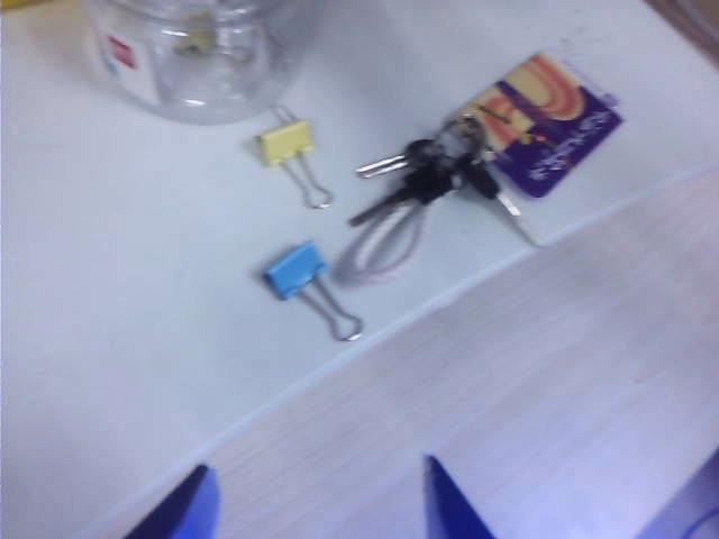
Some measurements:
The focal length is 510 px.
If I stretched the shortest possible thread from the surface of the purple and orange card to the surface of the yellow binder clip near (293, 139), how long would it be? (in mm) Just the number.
90

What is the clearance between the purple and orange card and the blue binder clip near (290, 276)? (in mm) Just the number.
114

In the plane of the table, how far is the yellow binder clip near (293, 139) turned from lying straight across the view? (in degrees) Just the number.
65

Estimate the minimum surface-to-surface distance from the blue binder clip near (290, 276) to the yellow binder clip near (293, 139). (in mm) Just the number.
29

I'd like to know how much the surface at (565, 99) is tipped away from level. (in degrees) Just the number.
1

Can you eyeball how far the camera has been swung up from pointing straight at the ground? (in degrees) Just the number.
27

